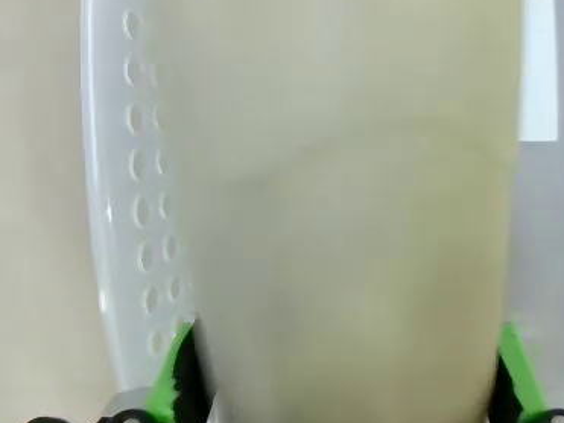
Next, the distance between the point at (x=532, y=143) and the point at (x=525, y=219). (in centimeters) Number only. 2.6
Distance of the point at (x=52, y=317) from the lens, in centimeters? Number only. 23.0
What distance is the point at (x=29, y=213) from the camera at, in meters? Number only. 0.226
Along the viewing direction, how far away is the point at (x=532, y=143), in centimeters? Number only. 16.8
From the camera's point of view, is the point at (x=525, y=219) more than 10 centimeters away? yes
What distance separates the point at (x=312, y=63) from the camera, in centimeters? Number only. 7.9
